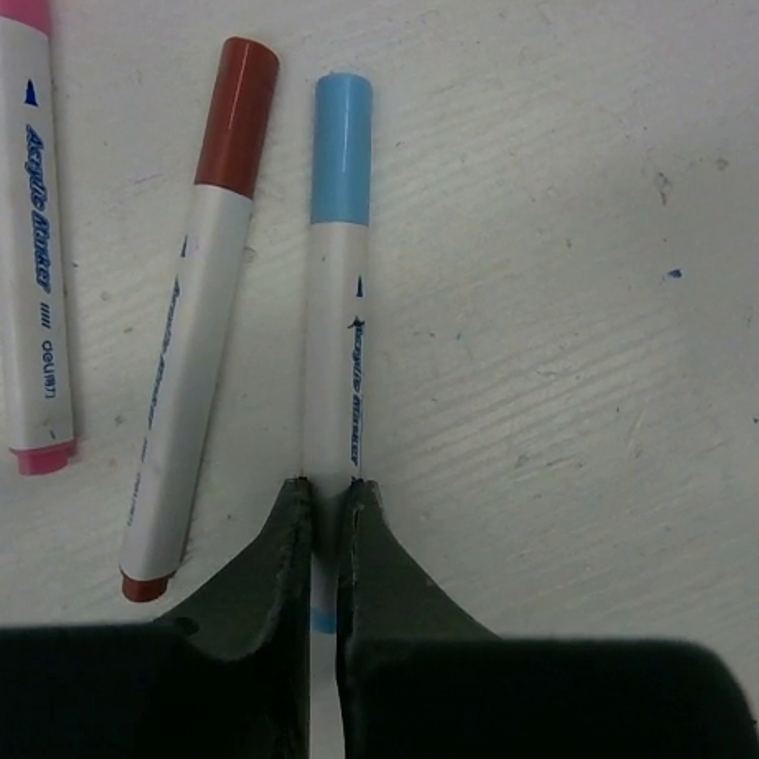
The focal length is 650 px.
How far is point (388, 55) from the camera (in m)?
0.14
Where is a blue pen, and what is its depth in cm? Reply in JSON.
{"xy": [335, 297], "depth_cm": 13.7}
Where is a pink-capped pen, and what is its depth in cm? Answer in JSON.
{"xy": [25, 231], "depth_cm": 13.1}
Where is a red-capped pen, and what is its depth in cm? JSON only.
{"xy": [198, 312], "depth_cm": 13.7}
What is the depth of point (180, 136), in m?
0.14
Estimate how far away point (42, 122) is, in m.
0.13
